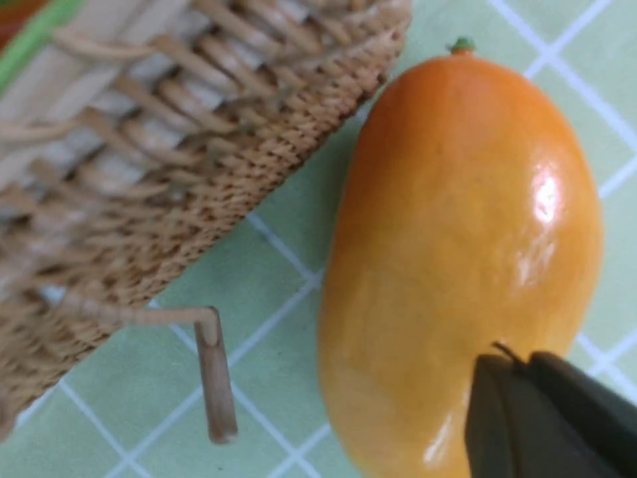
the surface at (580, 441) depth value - 8.7 centimeters
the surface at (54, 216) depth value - 8.1 centimeters
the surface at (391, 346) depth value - 14.3 centimeters
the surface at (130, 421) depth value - 21.8 centimeters
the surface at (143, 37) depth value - 7.0 centimeters
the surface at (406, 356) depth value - 14.2 centimeters
